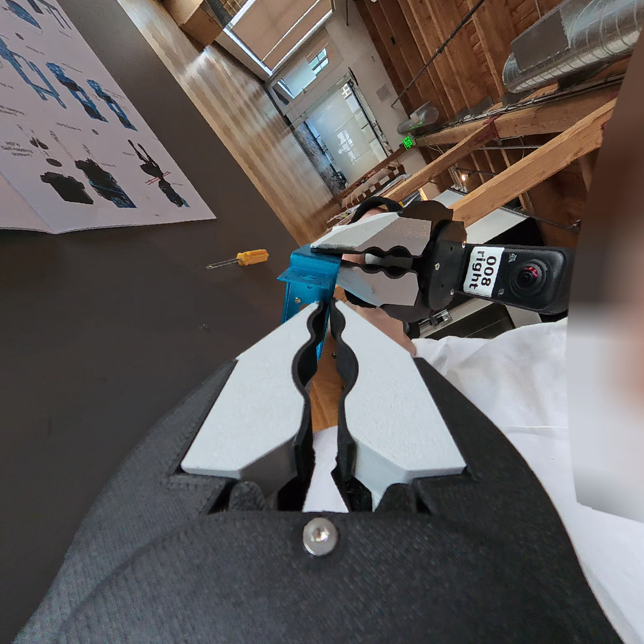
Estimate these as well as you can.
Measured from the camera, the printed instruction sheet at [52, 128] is 24.1cm away.
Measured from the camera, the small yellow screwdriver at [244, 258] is 37.4cm away.
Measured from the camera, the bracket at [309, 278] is 14.7cm away.
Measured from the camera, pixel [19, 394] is 14.4cm away.
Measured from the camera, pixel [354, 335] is 10.7cm away.
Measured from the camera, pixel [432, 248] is 22.7cm away.
